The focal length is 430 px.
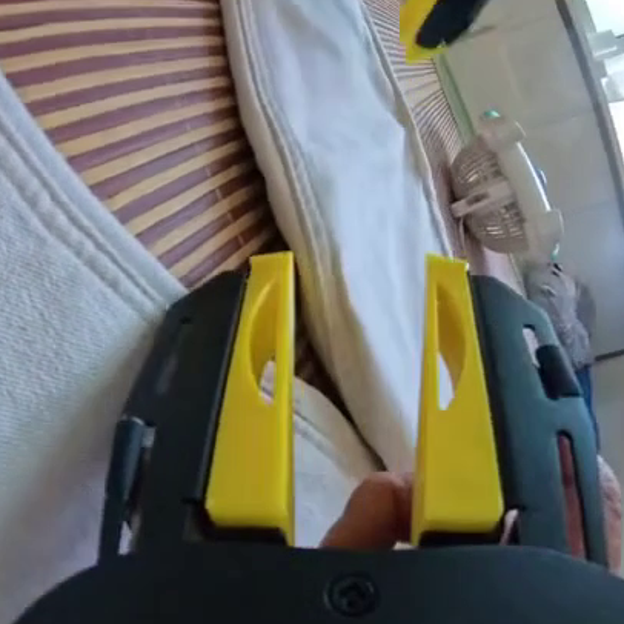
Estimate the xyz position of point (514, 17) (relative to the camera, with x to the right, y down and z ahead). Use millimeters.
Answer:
(833, -1215, 1414)

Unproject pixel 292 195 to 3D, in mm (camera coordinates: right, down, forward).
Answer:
(-10, -58, 213)

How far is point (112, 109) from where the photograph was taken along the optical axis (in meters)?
0.146

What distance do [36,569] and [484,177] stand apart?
2.968ft

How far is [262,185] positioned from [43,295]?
0.137 meters

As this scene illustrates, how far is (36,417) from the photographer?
11.1 centimetres

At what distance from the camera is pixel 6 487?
9.9 cm

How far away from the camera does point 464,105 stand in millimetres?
1645

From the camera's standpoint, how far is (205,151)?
0.191 m

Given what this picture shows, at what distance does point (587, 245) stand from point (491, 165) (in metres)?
1.375

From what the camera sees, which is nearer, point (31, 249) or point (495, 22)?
point (31, 249)

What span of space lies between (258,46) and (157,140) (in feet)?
0.344

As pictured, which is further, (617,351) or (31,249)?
(617,351)

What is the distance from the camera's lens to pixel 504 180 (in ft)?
2.558

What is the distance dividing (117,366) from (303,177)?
133 millimetres

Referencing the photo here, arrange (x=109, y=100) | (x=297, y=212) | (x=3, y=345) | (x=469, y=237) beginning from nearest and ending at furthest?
(x=3, y=345)
(x=109, y=100)
(x=297, y=212)
(x=469, y=237)

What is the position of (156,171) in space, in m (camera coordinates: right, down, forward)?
(-0.064, -0.055, 0.164)

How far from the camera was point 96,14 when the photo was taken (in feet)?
0.458

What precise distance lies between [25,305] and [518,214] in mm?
879

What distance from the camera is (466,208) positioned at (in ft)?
2.629

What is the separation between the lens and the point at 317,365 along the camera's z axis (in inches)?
8.98

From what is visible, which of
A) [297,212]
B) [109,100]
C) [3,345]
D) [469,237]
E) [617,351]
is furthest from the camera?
[617,351]

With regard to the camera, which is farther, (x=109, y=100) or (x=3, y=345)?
(x=109, y=100)
